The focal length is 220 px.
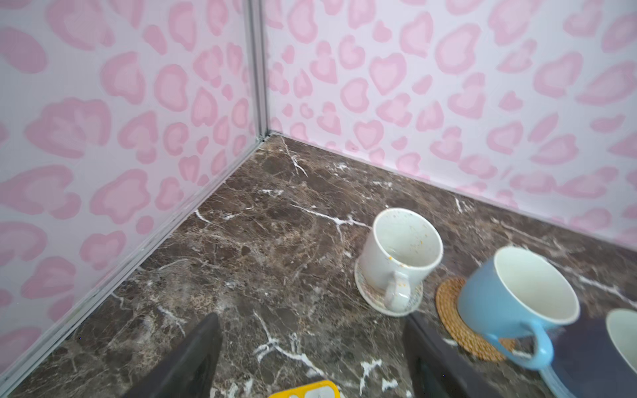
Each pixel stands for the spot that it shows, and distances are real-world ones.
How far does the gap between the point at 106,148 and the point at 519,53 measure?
662 millimetres

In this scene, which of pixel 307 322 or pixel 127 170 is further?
pixel 127 170

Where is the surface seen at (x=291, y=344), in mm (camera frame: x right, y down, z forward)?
(-24, 177, 289)

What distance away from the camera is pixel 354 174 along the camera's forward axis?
0.53 m

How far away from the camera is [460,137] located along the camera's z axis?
47.9 centimetres

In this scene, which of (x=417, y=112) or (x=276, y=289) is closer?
(x=276, y=289)

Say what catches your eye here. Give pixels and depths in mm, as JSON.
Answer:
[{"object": "beige mat", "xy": [370, 297], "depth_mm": 331}]

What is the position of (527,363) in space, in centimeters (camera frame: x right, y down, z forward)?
(22.3, 15.8, 22.8)

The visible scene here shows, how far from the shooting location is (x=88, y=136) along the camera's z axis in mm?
296

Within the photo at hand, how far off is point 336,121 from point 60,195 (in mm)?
513

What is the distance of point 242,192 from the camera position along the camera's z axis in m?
0.46

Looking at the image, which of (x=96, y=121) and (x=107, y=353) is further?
(x=96, y=121)

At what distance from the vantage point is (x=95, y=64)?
0.28 m

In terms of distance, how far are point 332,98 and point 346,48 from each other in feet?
0.33

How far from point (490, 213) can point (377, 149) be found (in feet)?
0.90

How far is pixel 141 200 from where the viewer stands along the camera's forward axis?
0.39m

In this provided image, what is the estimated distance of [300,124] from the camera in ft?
2.01

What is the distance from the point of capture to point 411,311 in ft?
1.07
